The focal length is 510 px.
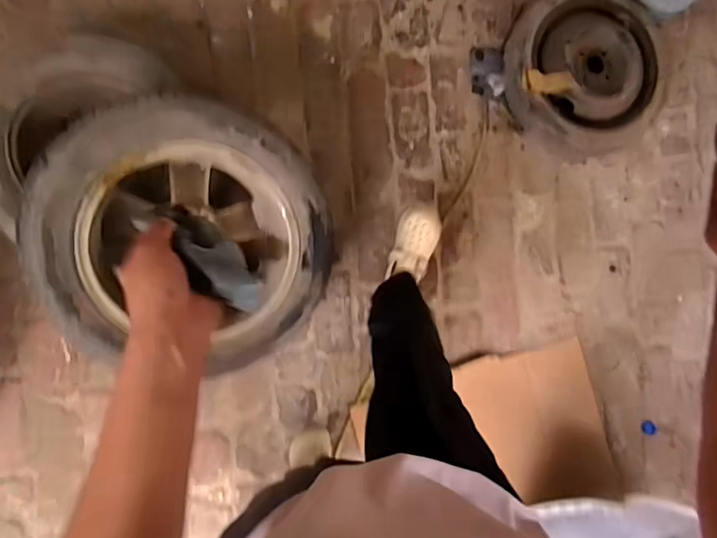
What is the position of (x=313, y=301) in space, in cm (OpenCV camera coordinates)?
(-10.2, 7.9, 120.4)

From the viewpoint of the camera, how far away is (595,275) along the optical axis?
1421 millimetres

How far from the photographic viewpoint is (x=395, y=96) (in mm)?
1398

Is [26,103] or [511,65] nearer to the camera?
[26,103]

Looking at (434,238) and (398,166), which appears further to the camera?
(398,166)

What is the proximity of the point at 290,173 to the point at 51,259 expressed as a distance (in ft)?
1.54

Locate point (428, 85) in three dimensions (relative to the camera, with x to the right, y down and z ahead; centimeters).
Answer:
(19.7, -49.8, 140.2)

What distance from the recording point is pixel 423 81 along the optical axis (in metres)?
1.39

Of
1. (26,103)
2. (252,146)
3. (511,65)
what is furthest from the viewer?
(511,65)

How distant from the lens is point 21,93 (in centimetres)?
117.4

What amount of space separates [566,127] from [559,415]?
80.1 cm

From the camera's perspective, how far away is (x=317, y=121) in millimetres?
1400

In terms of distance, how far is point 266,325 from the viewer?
3.828ft

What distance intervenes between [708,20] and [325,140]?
1.18m

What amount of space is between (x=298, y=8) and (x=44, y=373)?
3.745ft

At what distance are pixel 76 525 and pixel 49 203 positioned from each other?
74.9 cm

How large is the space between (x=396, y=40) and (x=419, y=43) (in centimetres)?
7.3

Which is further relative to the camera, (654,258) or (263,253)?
(654,258)

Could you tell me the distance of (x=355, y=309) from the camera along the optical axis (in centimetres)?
137.7

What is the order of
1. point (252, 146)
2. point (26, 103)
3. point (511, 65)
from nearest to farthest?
point (252, 146) → point (26, 103) → point (511, 65)

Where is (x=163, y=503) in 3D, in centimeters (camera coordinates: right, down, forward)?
(-14.3, 17.4, 38.1)

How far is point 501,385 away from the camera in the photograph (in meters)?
1.37

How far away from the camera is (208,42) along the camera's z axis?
137.9 centimetres
